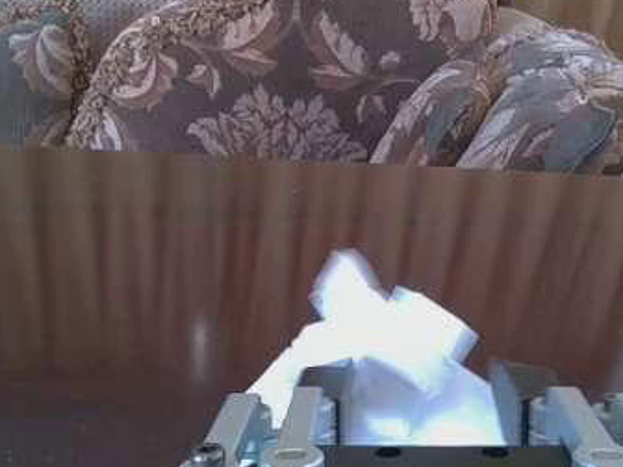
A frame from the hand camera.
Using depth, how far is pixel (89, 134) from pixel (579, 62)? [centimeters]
82.7
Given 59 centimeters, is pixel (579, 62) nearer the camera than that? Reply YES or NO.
NO
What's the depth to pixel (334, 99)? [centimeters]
128.6
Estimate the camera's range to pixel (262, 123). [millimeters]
1272
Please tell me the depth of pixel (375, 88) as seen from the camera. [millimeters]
1286
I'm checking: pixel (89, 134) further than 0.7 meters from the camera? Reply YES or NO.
YES
